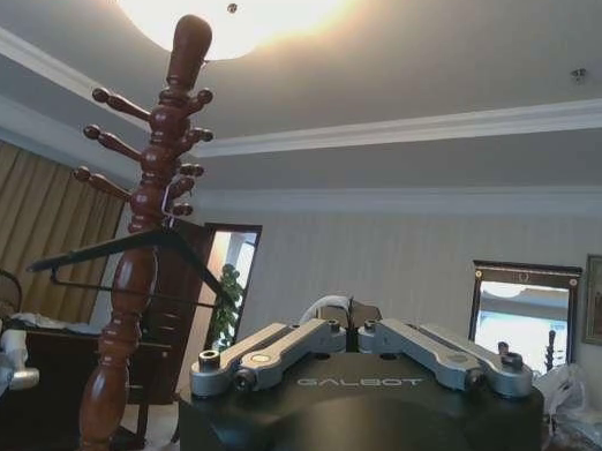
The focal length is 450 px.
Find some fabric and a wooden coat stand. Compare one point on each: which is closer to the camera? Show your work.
Fabric: at (25, 211), depth: about 428.6 cm
Wooden coat stand: at (174, 136), depth: about 97.4 cm
Compare the depths: 97.4 < 428.6
Answer: wooden coat stand
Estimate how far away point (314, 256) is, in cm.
439.7
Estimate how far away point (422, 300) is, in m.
3.670
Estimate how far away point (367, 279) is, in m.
4.004
